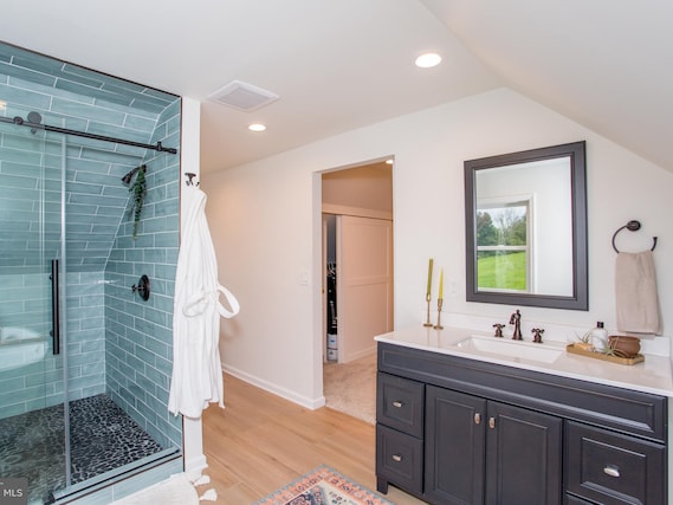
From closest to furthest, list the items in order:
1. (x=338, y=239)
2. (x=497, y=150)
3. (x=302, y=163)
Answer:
(x=497, y=150) < (x=302, y=163) < (x=338, y=239)

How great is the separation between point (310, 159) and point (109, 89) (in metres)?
1.71

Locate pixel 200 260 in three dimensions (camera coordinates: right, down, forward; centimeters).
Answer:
(-87, 5, 238)

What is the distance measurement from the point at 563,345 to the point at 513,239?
66cm

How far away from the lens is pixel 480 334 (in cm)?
243

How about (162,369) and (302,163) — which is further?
(302,163)

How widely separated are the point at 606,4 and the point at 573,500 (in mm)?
1819

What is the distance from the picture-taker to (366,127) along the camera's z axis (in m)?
3.12

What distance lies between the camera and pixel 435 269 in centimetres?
270

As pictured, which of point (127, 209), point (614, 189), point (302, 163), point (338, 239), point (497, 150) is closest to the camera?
point (614, 189)

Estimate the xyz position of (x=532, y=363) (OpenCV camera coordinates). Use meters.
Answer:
(0.90, 0.51, 1.78)

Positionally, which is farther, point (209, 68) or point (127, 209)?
point (127, 209)

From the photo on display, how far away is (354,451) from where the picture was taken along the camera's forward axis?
2771mm

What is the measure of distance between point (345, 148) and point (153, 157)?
1.54 meters

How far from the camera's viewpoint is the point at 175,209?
2482 millimetres

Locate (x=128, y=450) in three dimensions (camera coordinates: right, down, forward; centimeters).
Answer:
(-144, 136, 256)

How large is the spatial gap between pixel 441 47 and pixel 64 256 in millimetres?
2466

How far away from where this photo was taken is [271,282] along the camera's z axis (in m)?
3.97

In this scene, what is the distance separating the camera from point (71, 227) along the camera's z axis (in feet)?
9.73

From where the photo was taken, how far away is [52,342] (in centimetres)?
232

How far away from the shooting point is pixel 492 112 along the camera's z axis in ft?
8.07

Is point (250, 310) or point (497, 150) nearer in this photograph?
point (497, 150)

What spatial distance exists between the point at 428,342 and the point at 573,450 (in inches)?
31.4
